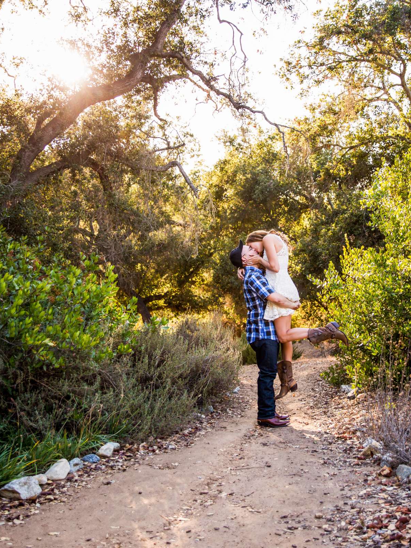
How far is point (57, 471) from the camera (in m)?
3.869
